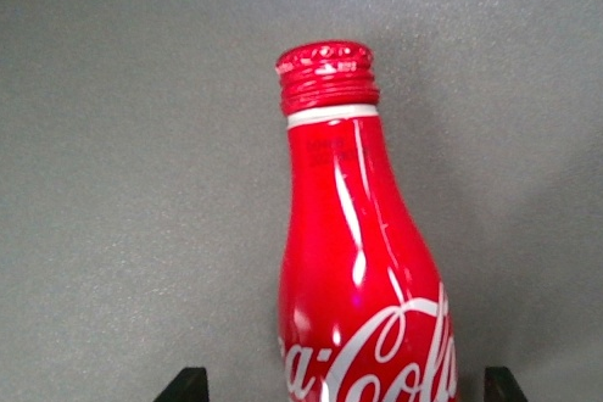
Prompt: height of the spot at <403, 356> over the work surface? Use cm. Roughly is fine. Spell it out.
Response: Four centimetres.

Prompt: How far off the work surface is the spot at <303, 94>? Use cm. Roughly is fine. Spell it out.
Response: Three centimetres.

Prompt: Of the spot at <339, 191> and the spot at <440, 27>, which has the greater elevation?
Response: The spot at <339, 191>.

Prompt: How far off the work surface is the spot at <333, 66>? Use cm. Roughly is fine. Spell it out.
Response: Three centimetres.

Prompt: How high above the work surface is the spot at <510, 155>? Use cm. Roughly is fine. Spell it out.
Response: Zero centimetres.

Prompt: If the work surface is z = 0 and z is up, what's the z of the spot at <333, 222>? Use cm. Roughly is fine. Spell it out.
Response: Four centimetres.

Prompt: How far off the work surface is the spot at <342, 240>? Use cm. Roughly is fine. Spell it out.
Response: Four centimetres.

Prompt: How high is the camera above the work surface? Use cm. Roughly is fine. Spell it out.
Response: Sixteen centimetres.

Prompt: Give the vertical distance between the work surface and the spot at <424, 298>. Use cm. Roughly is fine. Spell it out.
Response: Four centimetres.

